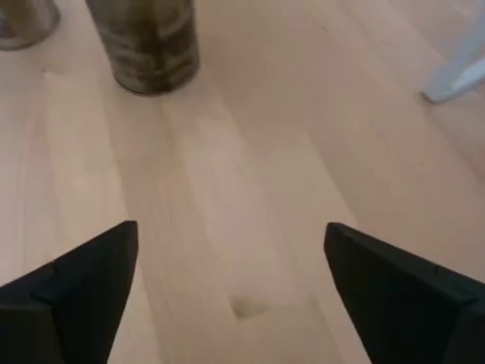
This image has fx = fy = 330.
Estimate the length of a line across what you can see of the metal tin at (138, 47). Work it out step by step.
Actual size: about 7.0 cm
Edges: (104, 47), (197, 47)
Size in the image = 197 - 104 = 93 px
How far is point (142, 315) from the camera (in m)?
0.20
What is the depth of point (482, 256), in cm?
20.1
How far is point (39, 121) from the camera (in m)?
0.26
